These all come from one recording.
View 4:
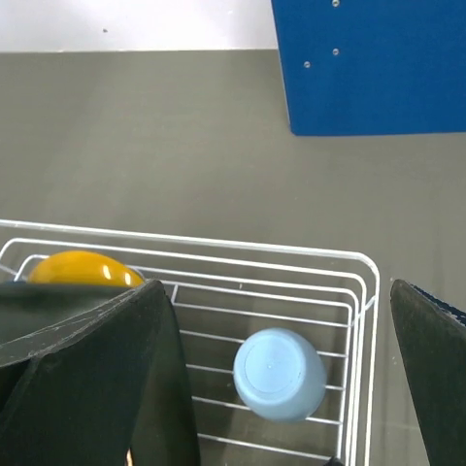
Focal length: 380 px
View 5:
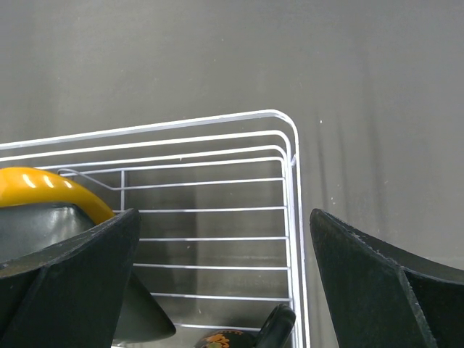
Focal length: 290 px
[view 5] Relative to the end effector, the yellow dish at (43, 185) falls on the left.
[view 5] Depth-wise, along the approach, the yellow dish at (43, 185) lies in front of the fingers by 8 centimetres.
